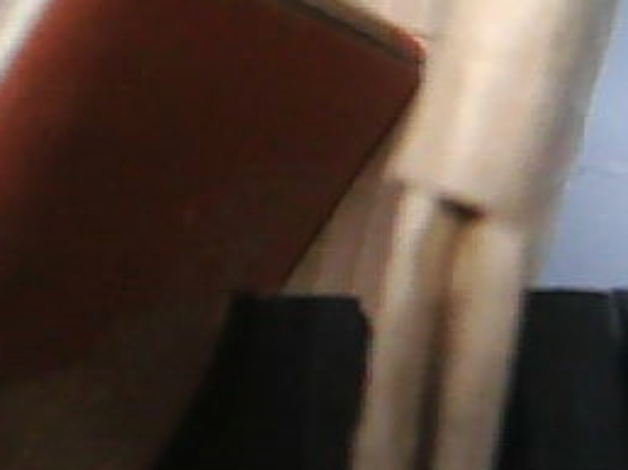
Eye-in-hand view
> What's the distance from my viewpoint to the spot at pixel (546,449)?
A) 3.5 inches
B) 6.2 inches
A)
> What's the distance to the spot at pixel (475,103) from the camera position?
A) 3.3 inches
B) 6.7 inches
A)
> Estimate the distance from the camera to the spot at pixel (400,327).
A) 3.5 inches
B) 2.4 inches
A)
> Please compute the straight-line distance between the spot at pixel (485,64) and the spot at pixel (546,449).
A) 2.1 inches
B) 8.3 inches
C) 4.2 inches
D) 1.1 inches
D)
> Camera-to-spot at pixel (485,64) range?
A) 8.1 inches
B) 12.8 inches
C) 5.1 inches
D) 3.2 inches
D)
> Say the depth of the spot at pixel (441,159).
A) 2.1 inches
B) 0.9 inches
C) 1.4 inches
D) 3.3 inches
D)
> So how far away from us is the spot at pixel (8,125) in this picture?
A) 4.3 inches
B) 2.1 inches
A)
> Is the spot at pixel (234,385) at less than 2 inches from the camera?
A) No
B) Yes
A)
